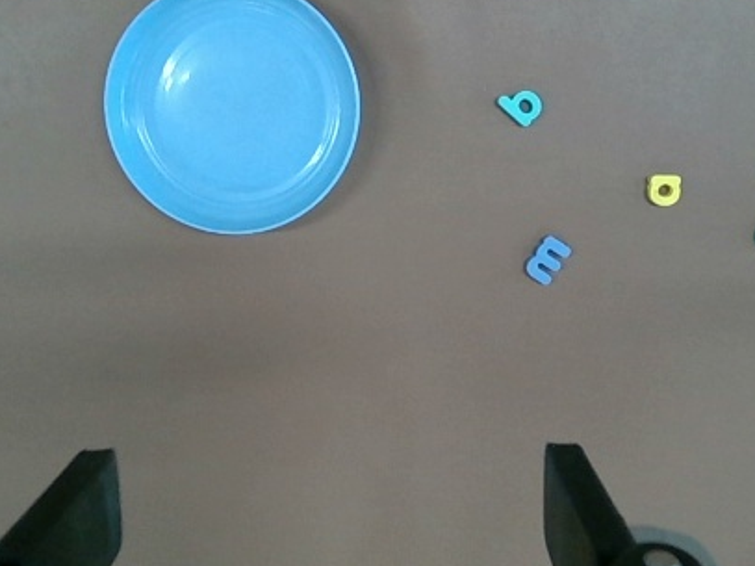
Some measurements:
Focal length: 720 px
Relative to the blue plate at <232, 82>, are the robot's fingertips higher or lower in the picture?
Lower
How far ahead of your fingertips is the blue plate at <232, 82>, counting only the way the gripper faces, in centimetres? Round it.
42 centimetres
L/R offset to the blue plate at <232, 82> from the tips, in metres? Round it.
Left 0.11 metres
